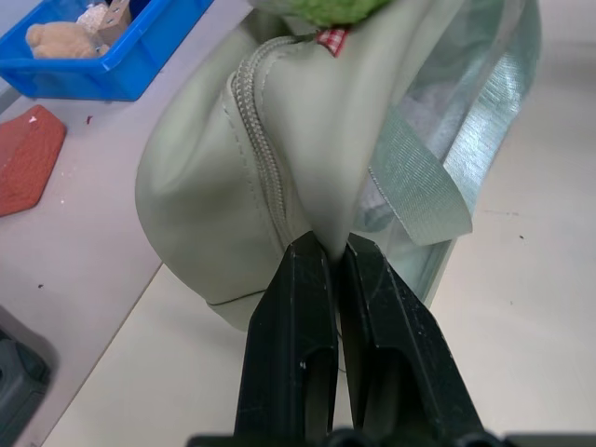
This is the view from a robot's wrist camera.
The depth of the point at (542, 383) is 7 in.
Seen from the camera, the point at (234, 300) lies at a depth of 6 in.
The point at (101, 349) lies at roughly 10 in from the camera.
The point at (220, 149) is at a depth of 4 in.
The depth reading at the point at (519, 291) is 8 in.
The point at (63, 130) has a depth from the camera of 16 in.
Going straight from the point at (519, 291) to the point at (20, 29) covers 26 in.
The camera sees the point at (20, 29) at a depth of 19 in.
